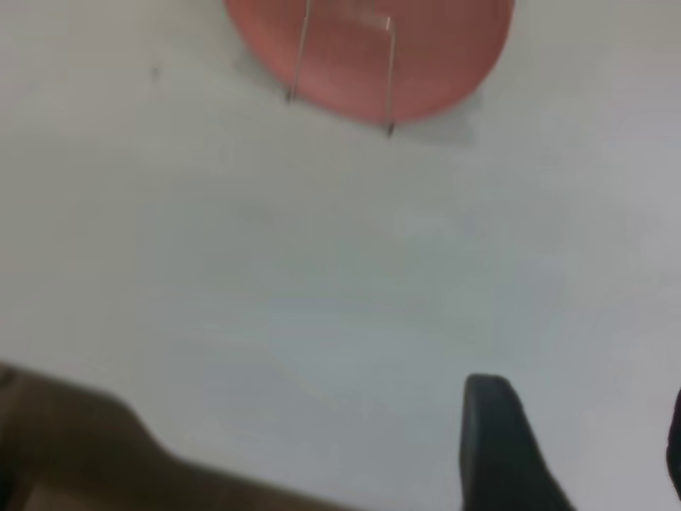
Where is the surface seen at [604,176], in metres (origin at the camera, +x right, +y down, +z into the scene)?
(0.210, -0.066, 0.509)

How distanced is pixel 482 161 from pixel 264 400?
0.819 feet

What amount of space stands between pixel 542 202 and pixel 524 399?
15.5 cm

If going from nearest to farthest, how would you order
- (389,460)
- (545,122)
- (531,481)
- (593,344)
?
(531,481), (389,460), (593,344), (545,122)

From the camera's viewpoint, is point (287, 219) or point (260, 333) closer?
point (260, 333)

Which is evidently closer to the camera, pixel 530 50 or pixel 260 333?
pixel 260 333

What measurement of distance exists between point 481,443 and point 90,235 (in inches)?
16.08

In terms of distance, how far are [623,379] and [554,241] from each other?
4.26 inches

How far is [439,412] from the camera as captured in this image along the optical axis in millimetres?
421

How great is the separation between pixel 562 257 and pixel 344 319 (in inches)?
6.67

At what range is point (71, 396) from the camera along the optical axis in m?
0.408

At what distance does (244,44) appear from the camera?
1.765 ft

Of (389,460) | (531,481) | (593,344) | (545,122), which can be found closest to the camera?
(531,481)

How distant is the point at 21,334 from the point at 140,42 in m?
0.255

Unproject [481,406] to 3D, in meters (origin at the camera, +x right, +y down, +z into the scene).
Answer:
(0.025, 0.024, 0.109)

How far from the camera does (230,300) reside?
0.443 metres

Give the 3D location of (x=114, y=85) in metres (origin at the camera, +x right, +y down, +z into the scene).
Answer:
(-0.173, -0.138, 0.512)

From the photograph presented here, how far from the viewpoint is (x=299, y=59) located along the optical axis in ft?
1.671

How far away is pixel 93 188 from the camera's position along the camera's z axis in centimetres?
47.2

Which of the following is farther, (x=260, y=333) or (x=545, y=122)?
(x=545, y=122)

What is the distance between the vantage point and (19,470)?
0.388 metres

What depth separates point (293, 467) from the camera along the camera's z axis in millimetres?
399

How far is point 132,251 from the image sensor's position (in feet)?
1.488
